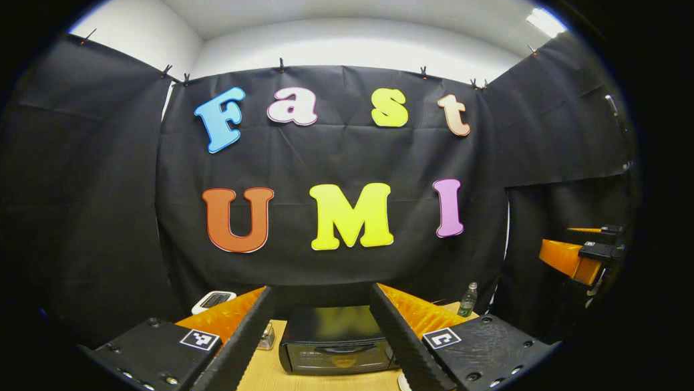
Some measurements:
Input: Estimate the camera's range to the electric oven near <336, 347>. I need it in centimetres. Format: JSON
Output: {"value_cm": 35.4}
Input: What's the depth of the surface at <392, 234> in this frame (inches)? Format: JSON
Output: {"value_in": 32.2}
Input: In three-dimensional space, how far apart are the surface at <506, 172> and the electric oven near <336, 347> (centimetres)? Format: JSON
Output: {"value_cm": 106.2}
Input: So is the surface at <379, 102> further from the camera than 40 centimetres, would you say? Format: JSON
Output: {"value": true}
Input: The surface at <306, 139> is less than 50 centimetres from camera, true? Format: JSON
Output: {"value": false}
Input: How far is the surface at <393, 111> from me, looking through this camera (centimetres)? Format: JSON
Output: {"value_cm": 91.2}
